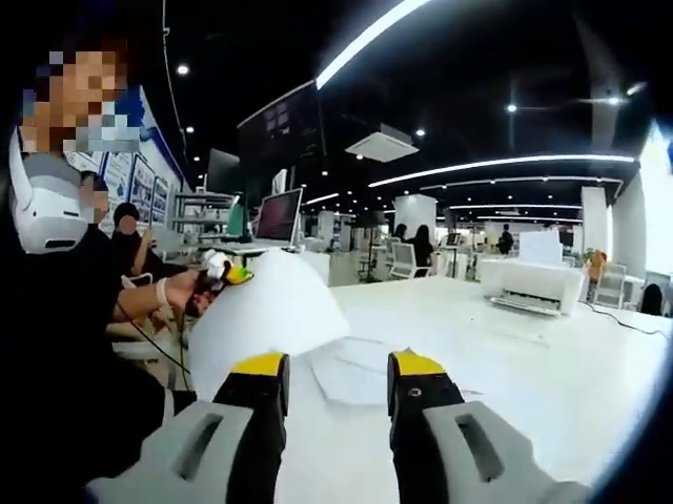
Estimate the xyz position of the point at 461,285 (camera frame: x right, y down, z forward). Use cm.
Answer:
(60.1, 14.5, 95.3)

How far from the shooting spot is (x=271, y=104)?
2.766ft

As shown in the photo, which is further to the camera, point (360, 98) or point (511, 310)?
point (360, 98)

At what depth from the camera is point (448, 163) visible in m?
4.011

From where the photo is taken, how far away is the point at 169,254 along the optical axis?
286.8 cm

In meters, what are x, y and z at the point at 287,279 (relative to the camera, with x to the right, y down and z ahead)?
(-0.073, 0.037, 0.324)

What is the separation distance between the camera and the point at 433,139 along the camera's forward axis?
320.2 centimetres

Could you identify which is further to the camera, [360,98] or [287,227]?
[360,98]

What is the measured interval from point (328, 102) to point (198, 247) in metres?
3.713

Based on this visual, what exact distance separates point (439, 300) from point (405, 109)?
2.944 metres

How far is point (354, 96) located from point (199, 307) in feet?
9.896

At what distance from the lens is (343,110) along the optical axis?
2734mm

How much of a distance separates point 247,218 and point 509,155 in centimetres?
444.5

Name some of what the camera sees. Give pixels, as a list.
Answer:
- white printer (531, 286)
- person (63, 315)
- table (547, 368)

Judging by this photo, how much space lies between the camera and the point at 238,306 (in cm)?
30.8

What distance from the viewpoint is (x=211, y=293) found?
37.4 cm

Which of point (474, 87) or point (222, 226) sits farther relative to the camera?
point (222, 226)

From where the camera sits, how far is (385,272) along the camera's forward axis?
447.7 centimetres
